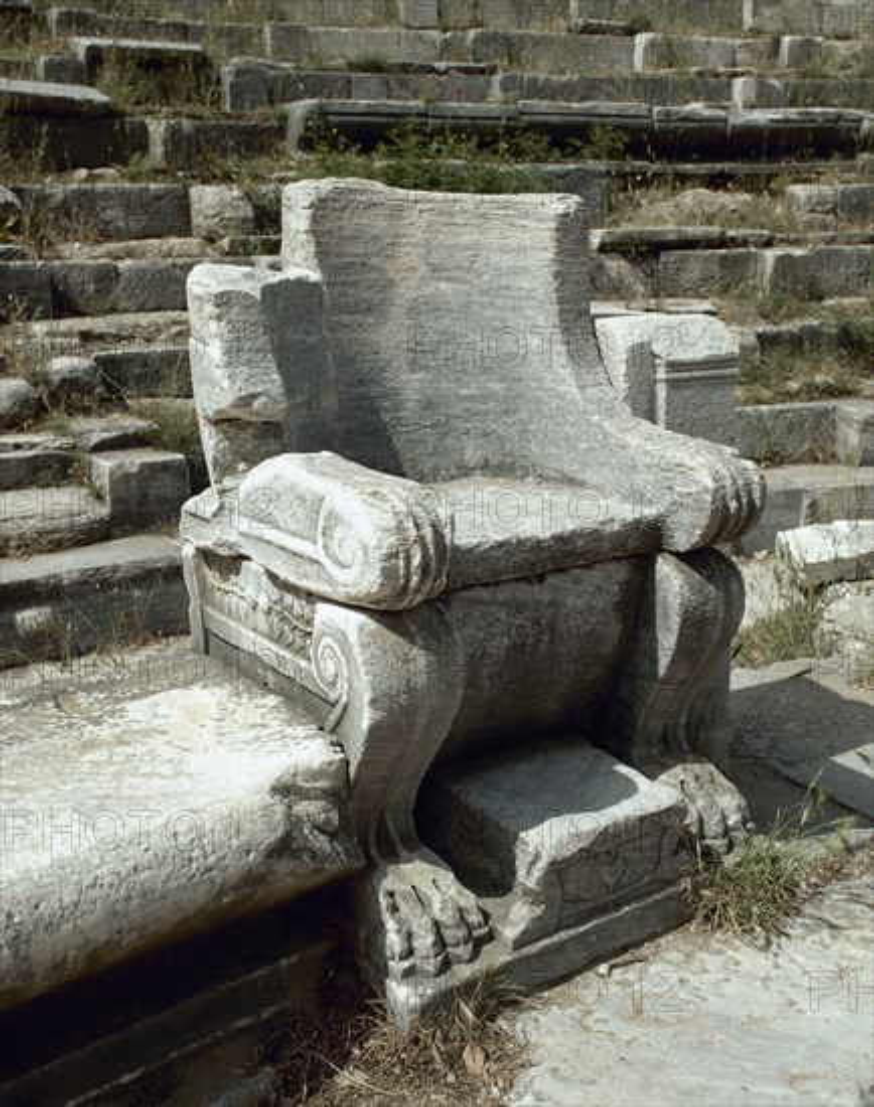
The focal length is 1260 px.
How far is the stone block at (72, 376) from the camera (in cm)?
570.3
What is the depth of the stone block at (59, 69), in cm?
845.3
